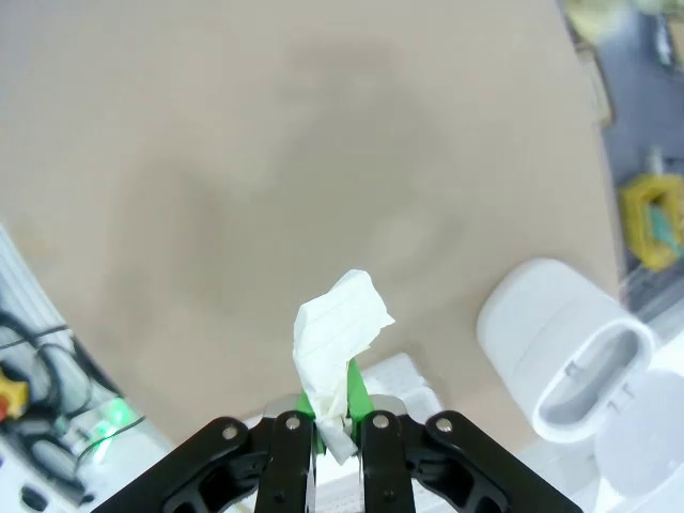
The camera sees pixel 595,70 at a depth of 94.2cm.
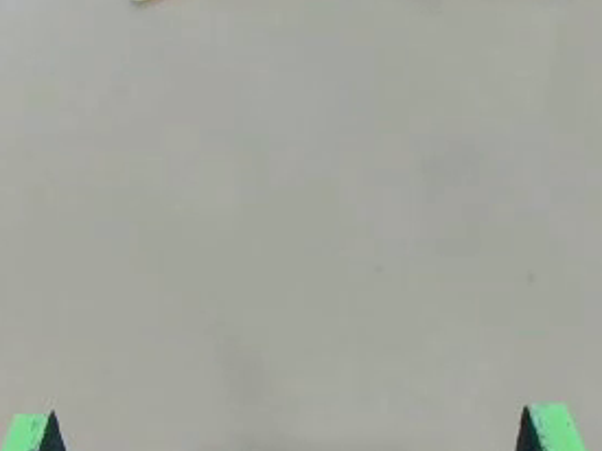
The camera sees pixel 373,355 at a depth of 43.8cm.
